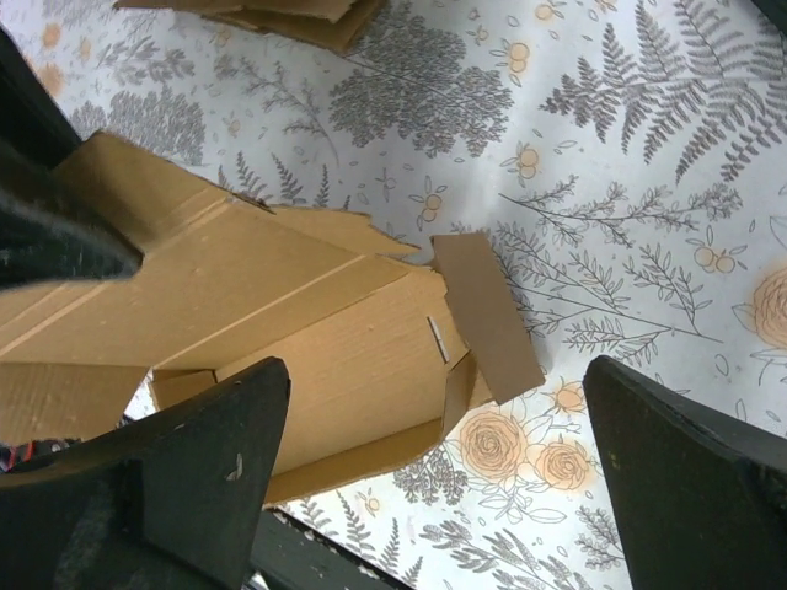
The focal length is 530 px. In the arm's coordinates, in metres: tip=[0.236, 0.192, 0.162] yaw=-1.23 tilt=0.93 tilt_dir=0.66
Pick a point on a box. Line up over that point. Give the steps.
Box: pixel (279, 282)
Where the gripper would land: (549, 330)
Offset right in the image ~ -0.114 m
Offset up in the image ~ 0.027 m
Image right, in the arm's axes = (cos(yaw), sin(yaw)) = (cos(-1.23), sin(-1.23)) = (0.334, -0.942)
Image up, in the arm's axes = (-sin(yaw), cos(yaw)) = (0.942, 0.334)
Move = offset right * image right + offset up * image up = -0.114 * (0.334, -0.942) + 0.027 * (0.942, 0.334) = (-0.013, 0.116) m
Goal = tip + move = (0.236, 0.192) + (-0.013, 0.116) = (0.223, 0.308) m
Distance to move = sqrt((-0.013)**2 + 0.116**2) = 0.117 m
Lined up already (within 0.02 m)? 0.117 >= 0.02, so no
